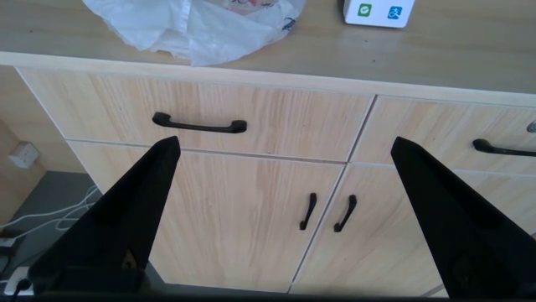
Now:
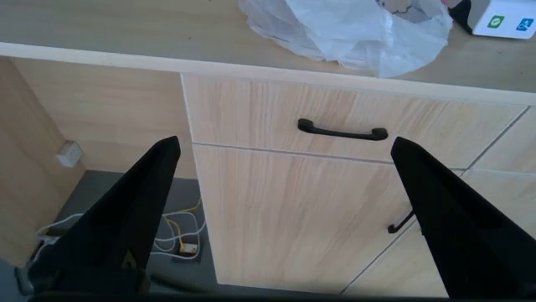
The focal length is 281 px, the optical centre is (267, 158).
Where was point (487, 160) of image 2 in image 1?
[364, 152]
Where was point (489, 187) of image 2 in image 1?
[380, 181]
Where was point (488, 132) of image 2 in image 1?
[349, 122]
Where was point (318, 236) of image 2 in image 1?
[236, 233]
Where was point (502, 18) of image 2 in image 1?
[369, 6]
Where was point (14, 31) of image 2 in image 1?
out of view
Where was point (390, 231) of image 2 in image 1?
[301, 227]
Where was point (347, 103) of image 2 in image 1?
[194, 95]
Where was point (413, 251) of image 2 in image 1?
[338, 248]
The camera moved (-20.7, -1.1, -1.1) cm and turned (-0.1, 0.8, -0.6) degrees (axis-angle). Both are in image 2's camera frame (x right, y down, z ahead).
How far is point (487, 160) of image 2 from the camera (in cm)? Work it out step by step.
In image 1: (364, 152)
Lens distortion: small
Corrected for the turn = (364, 152) rotated by (0.1, -0.8, 0.6) degrees = (360, 153)
Shift in x = 360 - 487 = -127 px
Pixels from centre = 360 - 267 = 93 px
Depth = (focal length * move right - pixels from centre * move ahead) / shift = (281 * (-20.7) - 93 * (-1.1)) / (-127) = (-5816.7 - (-102.3)) / (-127) = -5714.4 / (-127) = 45.0 cm
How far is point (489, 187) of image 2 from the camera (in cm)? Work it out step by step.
In image 1: (380, 181)
Lens distortion: small
Corrected for the turn = (380, 181) rotated by (0.1, -0.8, 0.6) degrees = (375, 182)
Shift in x = 375 - 489 = -114 px
Pixels from centre = 375 - 267 = 108 px
Depth = (focal length * move right - pixels from centre * move ahead) / shift = (281 * (-20.7) - 108 * (-1.1)) / (-114) = (-5816.7 - (-118.8)) / (-114) = -5697.9 / (-114) = 50.0 cm
